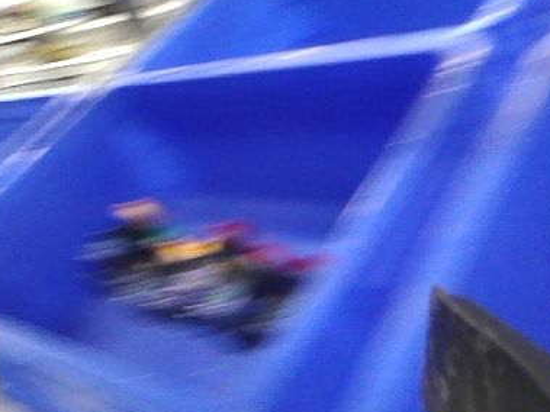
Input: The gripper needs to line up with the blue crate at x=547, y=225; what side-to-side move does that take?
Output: 18.4 cm to the right.
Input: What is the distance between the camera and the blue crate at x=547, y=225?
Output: That's 38.4 cm.
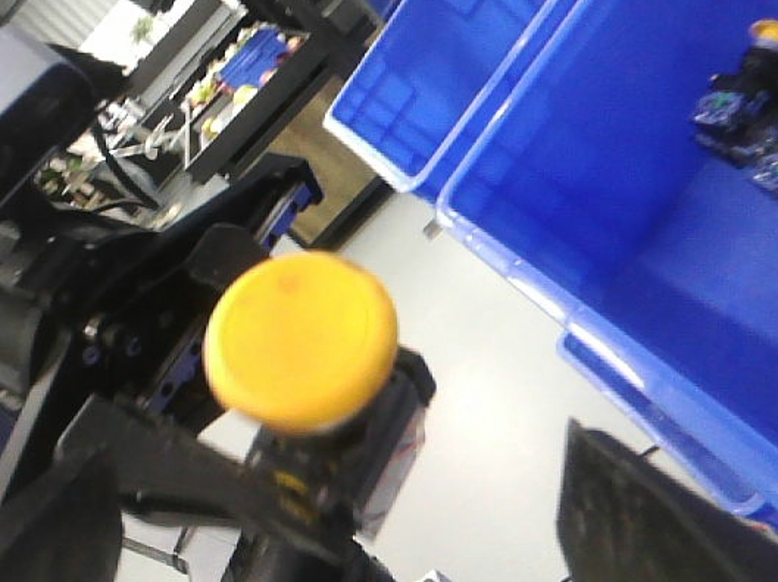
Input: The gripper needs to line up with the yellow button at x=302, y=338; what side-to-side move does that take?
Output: 0.8 cm to the left.
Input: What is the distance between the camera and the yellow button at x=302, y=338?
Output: That's 14.0 cm.
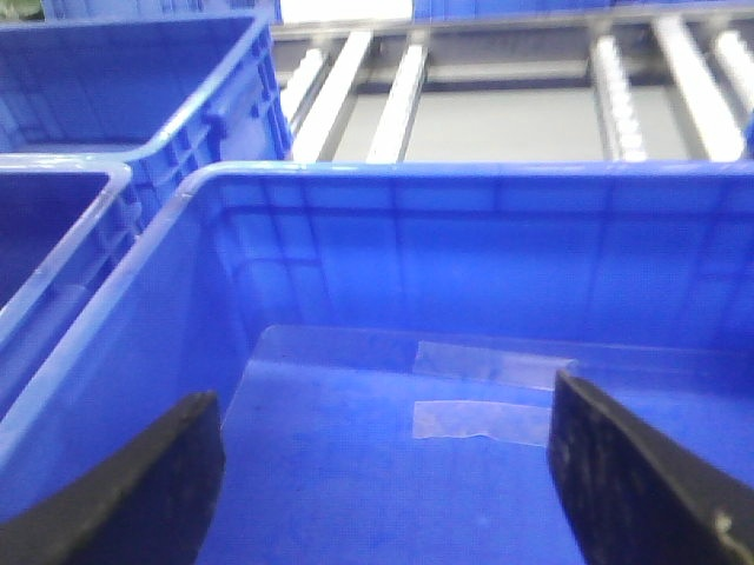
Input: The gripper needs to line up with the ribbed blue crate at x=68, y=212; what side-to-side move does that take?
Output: 24.9 cm to the left.
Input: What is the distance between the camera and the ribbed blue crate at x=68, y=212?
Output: That's 46.7 cm.
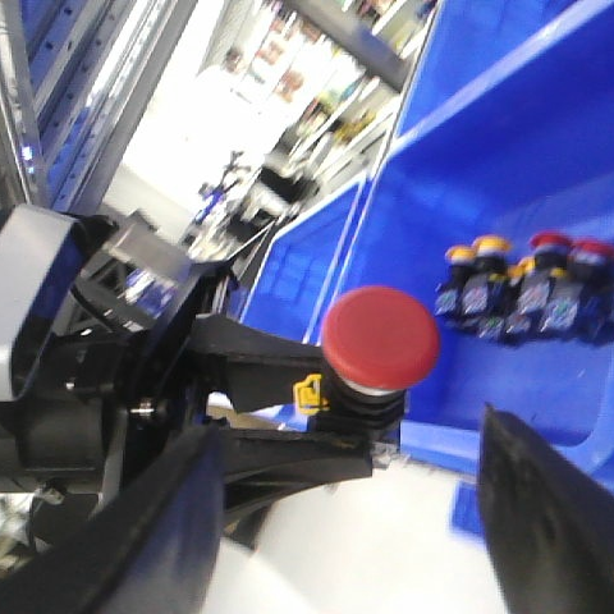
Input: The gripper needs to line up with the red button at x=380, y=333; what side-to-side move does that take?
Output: 1.0 cm to the right.
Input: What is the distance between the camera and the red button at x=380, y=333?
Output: That's 19.6 cm.
